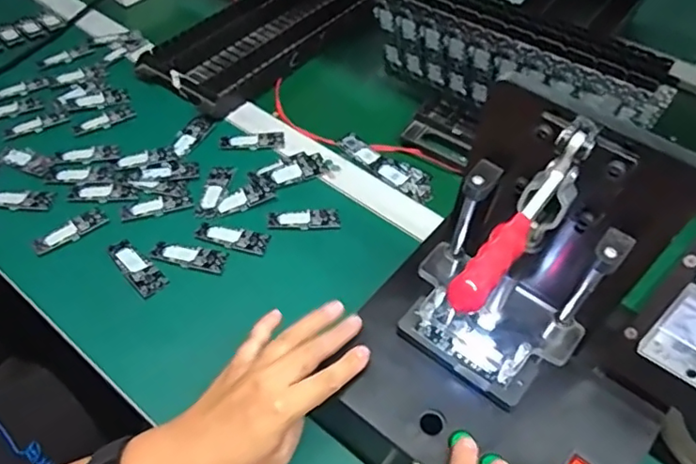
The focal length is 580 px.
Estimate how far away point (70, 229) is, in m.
0.57
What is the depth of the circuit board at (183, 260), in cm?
55.7
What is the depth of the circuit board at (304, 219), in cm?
58.6
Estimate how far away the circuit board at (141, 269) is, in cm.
55.0
